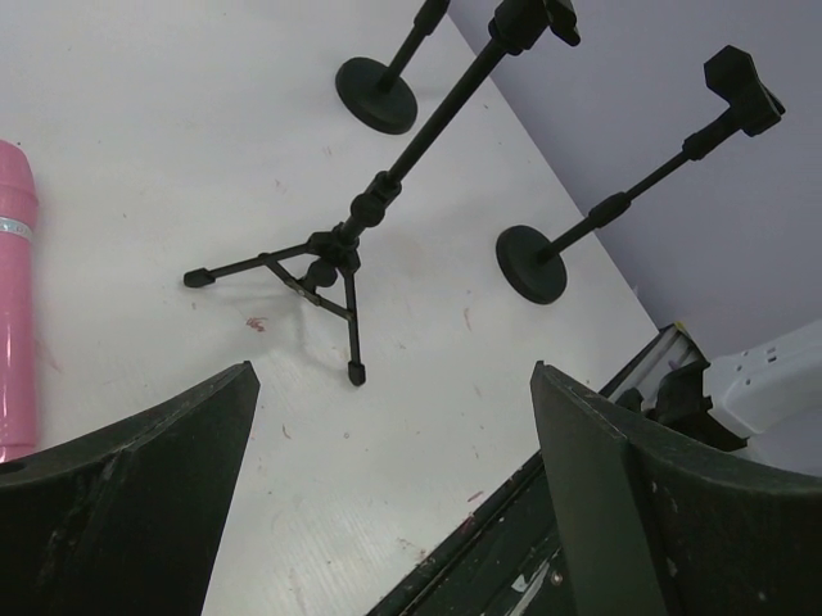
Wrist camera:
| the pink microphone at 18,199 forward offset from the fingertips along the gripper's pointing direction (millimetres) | 179 |
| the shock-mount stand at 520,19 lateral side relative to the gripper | right |
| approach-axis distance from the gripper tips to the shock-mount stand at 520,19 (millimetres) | 159 |
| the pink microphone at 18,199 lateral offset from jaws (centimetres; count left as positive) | 24.7 |
